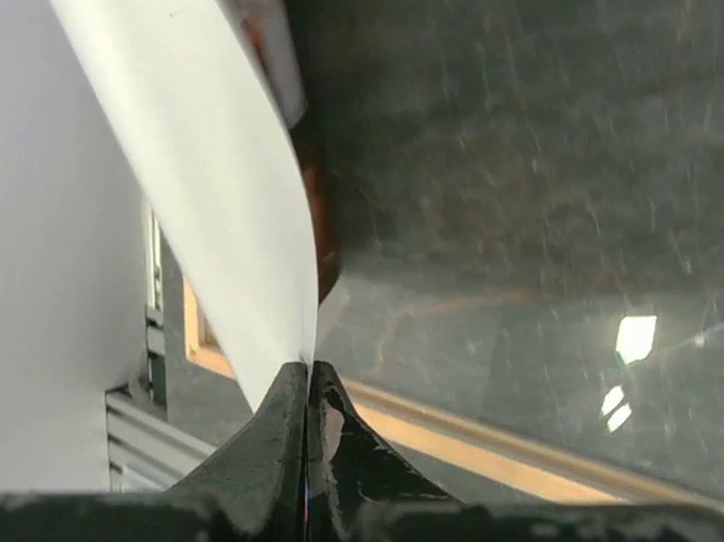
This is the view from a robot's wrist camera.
How far from the camera would you say point (342, 13) is? Measure in meters. about 0.360 m
How far from the camera would you say point (37, 139) is? Measure in meters. about 0.478 m
How far from the camera would you say point (634, 460) is? Measure in meters. about 0.305 m
How far from the camera would you say point (369, 461) is? Measure in meters. about 0.088 m
How far from the camera would you say point (167, 427) is? Measure in meters. about 0.519 m
How far from the camera would you say point (451, 71) is? Measure in meters. about 0.329 m
